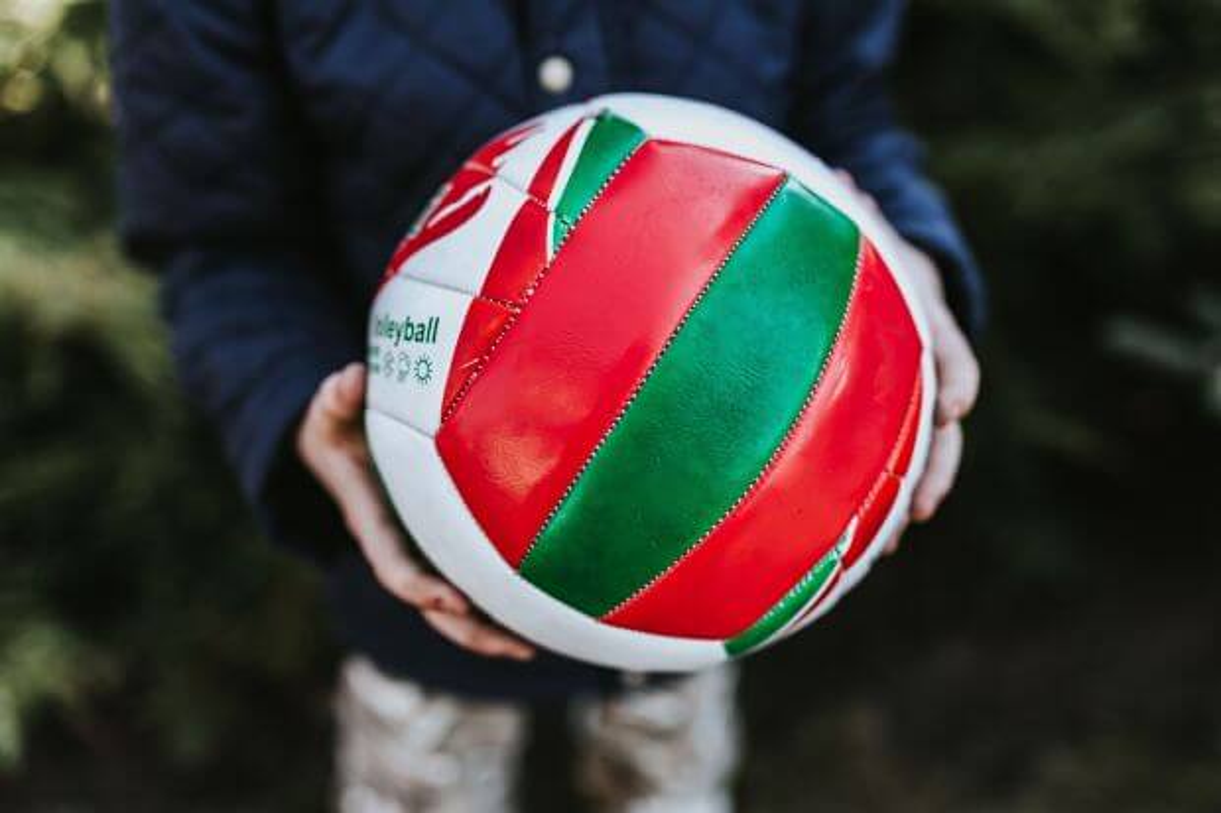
depth reading for the spot at (698, 499): 0.62 metres.
depth reading for the volleyball: 0.61 metres.
depth reading for the spot at (430, 406): 0.64 metres.
depth reading for the spot at (215, 317): 0.76 metres.
